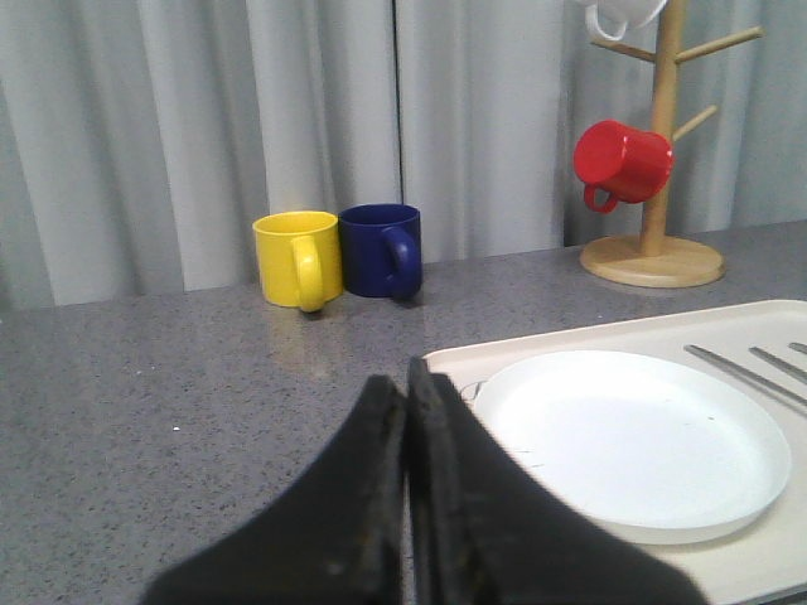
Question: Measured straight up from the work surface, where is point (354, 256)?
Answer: 0.043 m

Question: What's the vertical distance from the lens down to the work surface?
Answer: 0.256 m

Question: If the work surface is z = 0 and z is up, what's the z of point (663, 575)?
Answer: 0.207 m

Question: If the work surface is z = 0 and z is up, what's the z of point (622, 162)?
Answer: 0.133 m

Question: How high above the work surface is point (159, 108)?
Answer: 0.197 m

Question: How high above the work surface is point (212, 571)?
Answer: 0.210 m

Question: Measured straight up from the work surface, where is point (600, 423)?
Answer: 0.000 m

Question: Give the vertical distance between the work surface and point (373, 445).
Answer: 0.201 m

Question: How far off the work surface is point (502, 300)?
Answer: 0.000 m

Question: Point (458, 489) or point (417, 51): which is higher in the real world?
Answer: point (417, 51)

